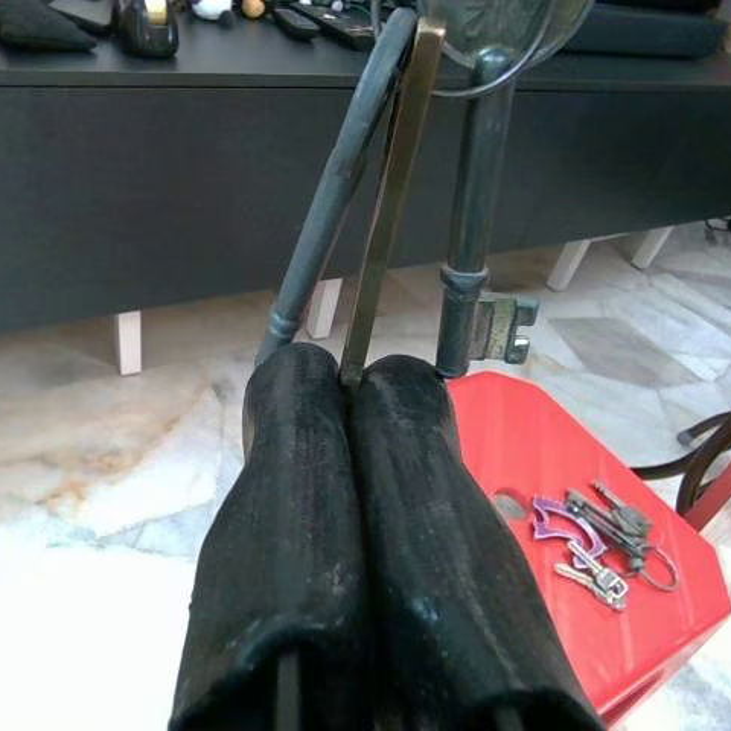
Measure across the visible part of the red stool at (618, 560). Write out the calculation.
Physical span ≈ 25.5 cm
Opposite edges: (524, 380), (673, 665)
Span in the image = sqrt((673 - 524)^2 + (665 - 380)^2) = 322 px
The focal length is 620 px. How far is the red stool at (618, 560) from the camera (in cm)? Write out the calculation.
Depth = focal length * physical span / span in the image = 620 * 25.5 / 322 = 49.1 cm
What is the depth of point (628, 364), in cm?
138.5
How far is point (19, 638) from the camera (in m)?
0.740
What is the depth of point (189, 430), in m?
1.023
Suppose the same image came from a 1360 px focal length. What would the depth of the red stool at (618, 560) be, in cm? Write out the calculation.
Depth = focal length * physical span / span in the image = 1360 * 25.5 / 322 = 107.7 cm
